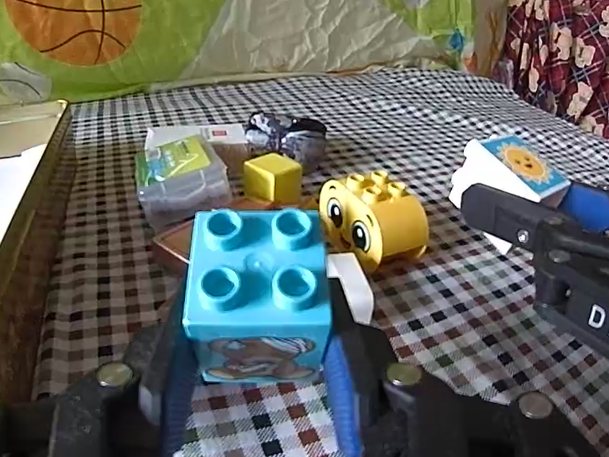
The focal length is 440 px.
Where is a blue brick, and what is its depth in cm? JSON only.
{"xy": [257, 309], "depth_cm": 8.9}
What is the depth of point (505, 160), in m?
0.16
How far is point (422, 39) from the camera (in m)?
0.64
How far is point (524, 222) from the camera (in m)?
0.14
